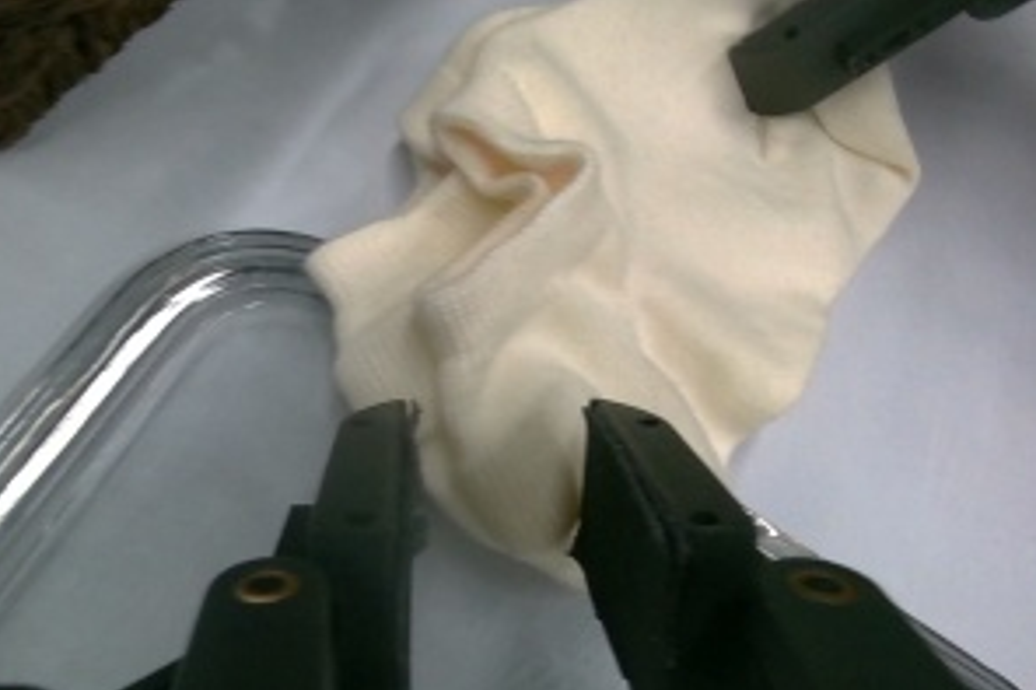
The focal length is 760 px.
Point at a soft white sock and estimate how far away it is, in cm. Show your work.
Location: (621, 246)
Edge pixels: (413, 103), (797, 391)
Apparent span = sqrt((797 - 413)^2 + (391 - 103)^2) = 480 px
Actual span: about 9.0 cm
Depth = focal length * actual span / apparent span = 760 * 9.0 / 480 = 14.2 cm
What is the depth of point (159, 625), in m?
0.11
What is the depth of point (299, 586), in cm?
6.6
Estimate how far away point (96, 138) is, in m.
0.13
